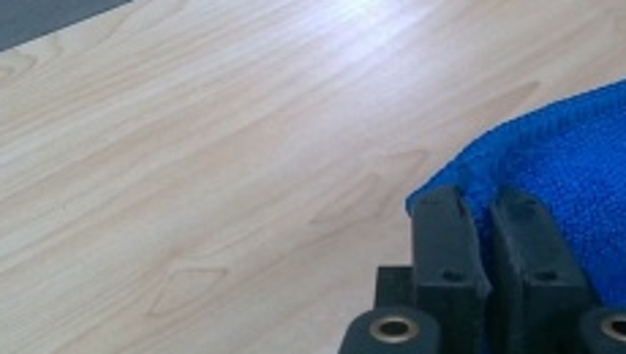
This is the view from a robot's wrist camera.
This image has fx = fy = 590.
How far off is pixel (31, 290) from whoever took this picture (inches)?
=> Maybe 9.5 inches.
Is pixel (393, 344) further away from the camera than pixel (548, 96)?
=> No.
Please determine whether pixel (96, 1) is closer to the camera than pixel (306, 80).
=> No.
